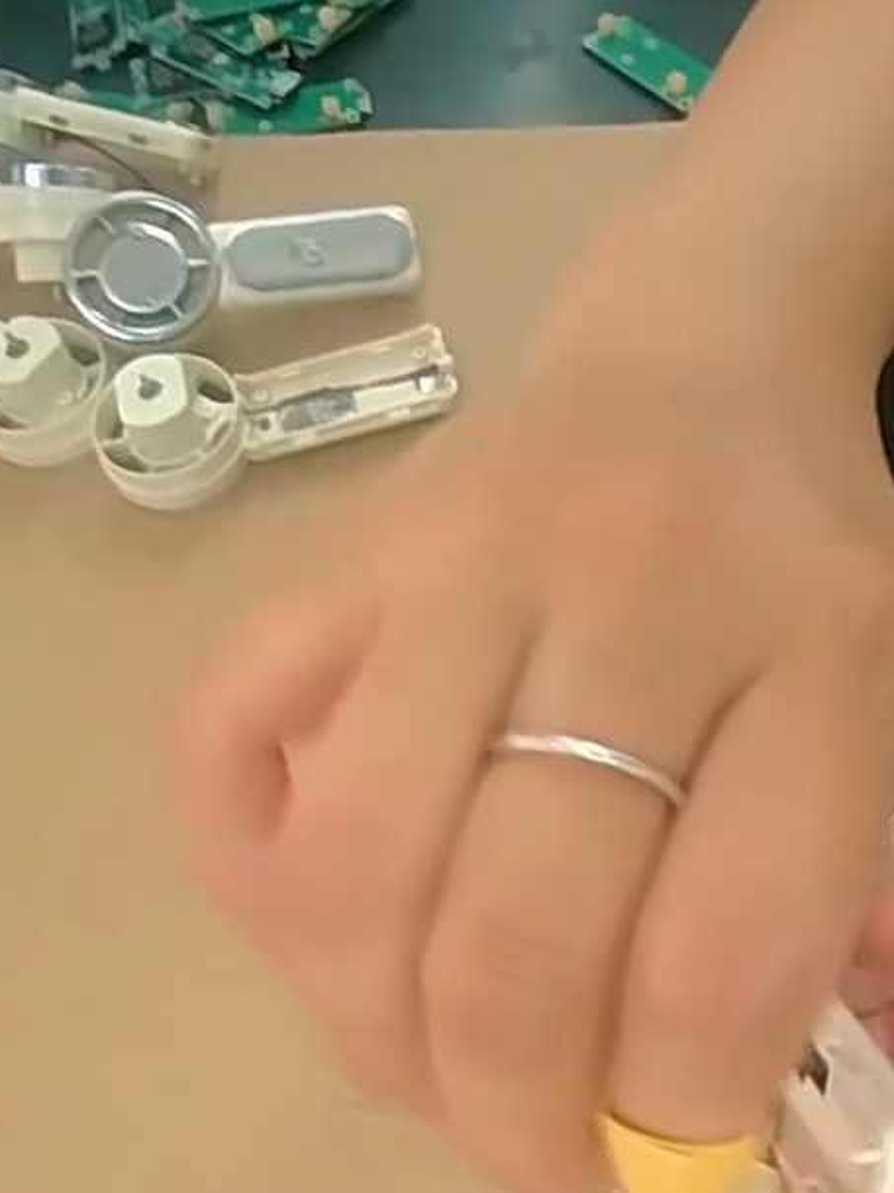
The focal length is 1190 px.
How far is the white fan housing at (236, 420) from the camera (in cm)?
30.9
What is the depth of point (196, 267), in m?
0.310
